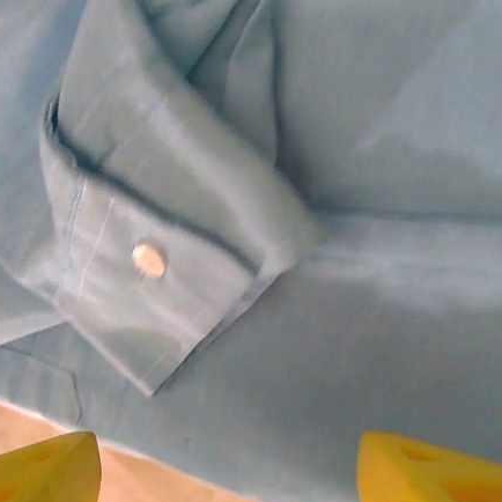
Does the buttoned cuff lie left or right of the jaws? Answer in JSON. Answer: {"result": "left"}
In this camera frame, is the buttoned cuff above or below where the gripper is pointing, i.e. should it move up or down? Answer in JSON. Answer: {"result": "up"}
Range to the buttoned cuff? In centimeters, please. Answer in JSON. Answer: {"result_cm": 13.5}
